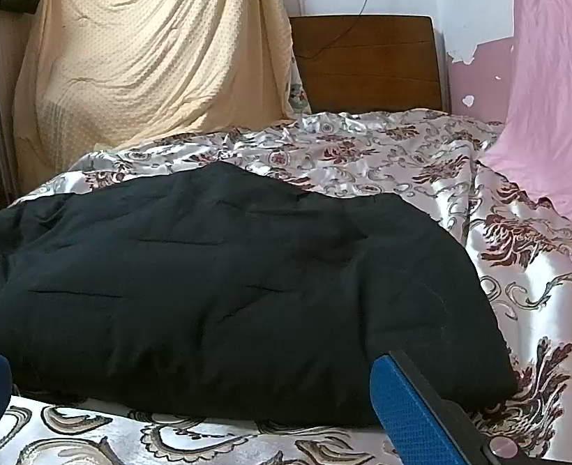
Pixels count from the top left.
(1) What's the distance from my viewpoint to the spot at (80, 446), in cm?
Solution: Roughly 17.1 cm
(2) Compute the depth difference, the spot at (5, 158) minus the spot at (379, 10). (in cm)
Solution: Roughly -41.6 cm
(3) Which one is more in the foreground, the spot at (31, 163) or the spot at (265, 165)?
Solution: The spot at (265, 165)
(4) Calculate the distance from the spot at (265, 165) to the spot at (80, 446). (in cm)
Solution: Roughly 89.6 cm
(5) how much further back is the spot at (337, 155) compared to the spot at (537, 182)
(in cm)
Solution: Roughly 30.2 cm
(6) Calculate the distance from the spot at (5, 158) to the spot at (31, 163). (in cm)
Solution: Roughly 13.3 cm
